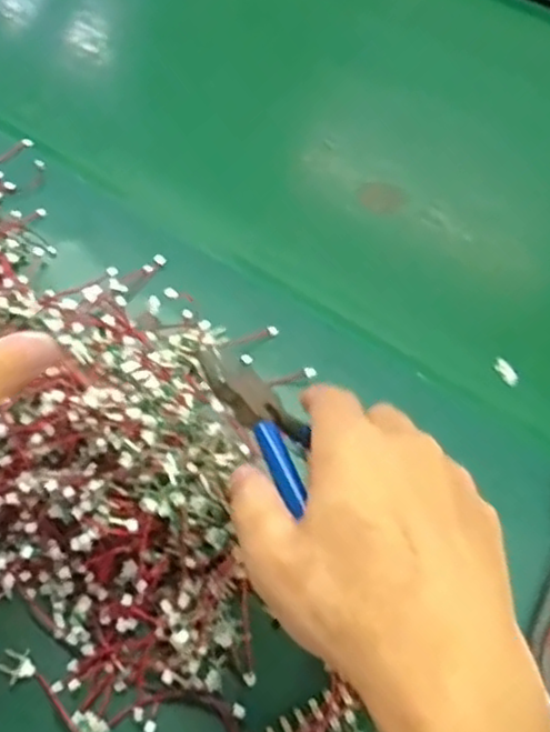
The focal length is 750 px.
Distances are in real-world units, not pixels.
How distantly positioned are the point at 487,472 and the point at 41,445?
23.5 centimetres

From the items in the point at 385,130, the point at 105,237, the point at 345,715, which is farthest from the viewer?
the point at 385,130

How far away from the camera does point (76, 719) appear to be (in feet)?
1.123

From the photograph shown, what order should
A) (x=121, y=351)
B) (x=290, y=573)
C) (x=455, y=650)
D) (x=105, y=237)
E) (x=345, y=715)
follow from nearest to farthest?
(x=455, y=650) → (x=290, y=573) → (x=345, y=715) → (x=121, y=351) → (x=105, y=237)

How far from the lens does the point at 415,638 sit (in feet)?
0.764

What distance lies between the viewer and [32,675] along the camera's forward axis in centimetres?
35.1

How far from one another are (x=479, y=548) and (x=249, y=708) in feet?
0.514

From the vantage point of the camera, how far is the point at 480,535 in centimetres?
26.0

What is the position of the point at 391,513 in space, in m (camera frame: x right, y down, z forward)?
(0.037, 0.047, 0.250)

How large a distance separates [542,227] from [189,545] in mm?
512

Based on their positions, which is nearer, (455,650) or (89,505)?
(455,650)

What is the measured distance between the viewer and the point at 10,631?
1.177ft

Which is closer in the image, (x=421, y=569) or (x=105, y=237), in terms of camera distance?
(x=421, y=569)

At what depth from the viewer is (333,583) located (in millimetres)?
245

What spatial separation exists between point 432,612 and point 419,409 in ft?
0.744

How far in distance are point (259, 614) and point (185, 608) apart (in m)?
0.041

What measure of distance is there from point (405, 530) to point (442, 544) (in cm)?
1.3

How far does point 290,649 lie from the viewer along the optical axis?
36.4 centimetres

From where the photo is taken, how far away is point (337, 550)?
0.249m

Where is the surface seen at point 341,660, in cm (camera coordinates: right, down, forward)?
(2.0, 8.9, 23.8)

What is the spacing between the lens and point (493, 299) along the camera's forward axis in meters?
0.762

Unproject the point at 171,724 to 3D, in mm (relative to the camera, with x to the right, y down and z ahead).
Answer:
(-47, 161, 349)

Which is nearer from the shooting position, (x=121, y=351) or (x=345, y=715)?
(x=345, y=715)
